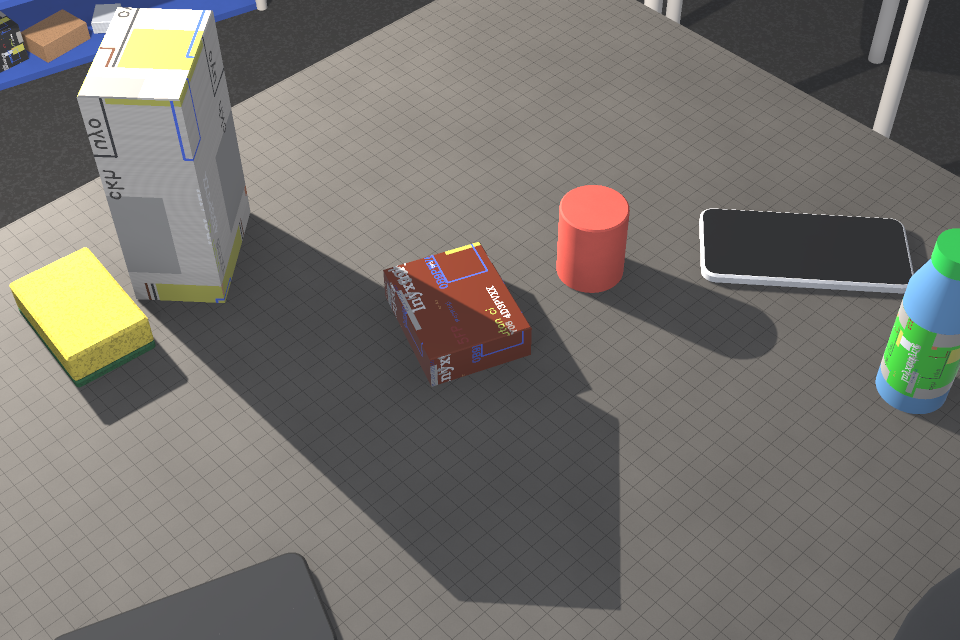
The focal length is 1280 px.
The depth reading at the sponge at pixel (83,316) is eighty-three centimetres.
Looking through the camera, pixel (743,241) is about ninety centimetres away.
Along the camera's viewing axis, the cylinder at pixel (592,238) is eighty-four centimetres out.
